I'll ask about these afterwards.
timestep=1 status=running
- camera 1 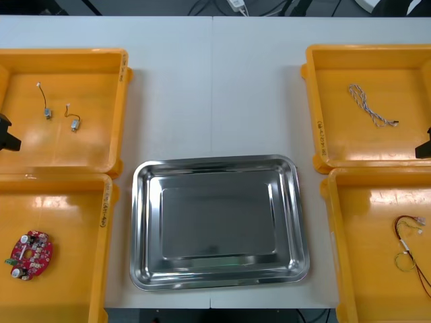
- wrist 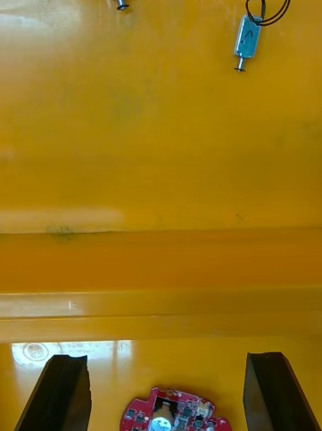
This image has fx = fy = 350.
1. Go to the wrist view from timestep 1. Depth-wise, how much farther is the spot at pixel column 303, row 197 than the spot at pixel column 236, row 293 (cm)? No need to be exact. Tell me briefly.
The spot at pixel column 303, row 197 is farther by 5 centimetres.
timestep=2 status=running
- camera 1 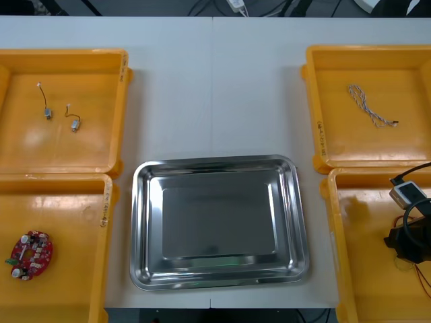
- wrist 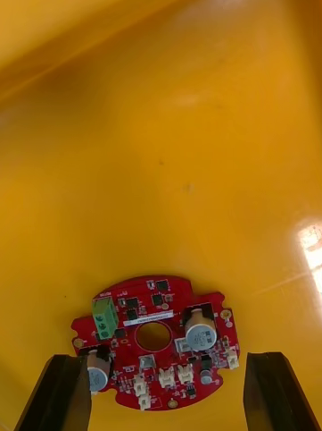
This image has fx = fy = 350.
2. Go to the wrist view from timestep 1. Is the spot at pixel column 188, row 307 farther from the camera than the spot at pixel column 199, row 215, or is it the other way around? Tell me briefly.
The farther one is the spot at pixel column 199, row 215.
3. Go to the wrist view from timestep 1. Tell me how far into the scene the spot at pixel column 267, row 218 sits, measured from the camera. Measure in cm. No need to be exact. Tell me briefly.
23 centimetres from the camera.
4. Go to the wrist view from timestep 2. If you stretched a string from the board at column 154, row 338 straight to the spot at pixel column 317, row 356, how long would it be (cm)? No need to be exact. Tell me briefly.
I'd say 11 centimetres.
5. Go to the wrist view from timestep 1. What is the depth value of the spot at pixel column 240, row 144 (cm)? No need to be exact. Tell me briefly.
Around 21 centimetres.
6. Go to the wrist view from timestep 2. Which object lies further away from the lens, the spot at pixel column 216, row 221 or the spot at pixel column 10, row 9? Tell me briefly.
The spot at pixel column 216, row 221 is the farther one.
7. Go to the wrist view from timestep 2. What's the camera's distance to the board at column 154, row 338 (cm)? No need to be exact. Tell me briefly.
It's roughly 20 centimetres from the lens.
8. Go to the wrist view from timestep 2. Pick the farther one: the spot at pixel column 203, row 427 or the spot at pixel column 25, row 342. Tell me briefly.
the spot at pixel column 203, row 427
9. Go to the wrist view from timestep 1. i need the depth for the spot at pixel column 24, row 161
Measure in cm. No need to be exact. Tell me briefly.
It's 22 centimetres away.
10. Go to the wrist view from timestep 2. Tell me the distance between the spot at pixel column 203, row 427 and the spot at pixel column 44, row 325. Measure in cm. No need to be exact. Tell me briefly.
roughly 14 centimetres
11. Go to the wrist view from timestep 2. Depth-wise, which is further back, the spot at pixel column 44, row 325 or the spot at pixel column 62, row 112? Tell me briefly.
Probably the spot at pixel column 44, row 325.
